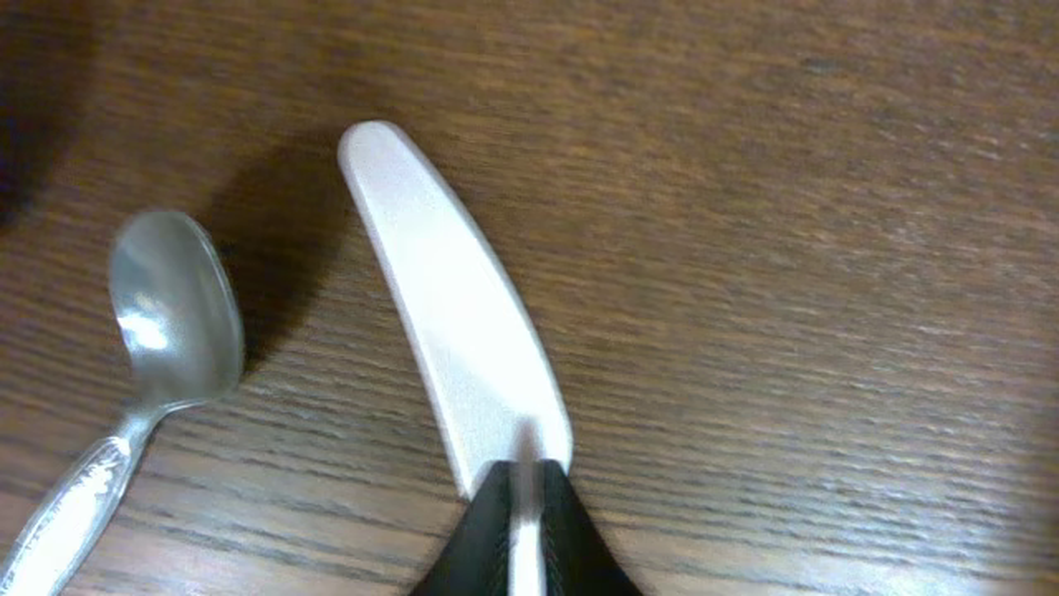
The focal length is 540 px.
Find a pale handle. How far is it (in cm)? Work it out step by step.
Position in the image: (68, 522)
Edge pixels: (49, 497), (101, 532)
Apparent size = √((101 - 49)² + (532 - 497)²) = 63 px
Physical size ≈ 1.2 cm
Distance from the camera = focal length · physical size / apparent size = 540 · 1.2 / 63 = 10.3 cm
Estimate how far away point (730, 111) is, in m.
0.097
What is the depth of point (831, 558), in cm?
10.2
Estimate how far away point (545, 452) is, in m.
0.101
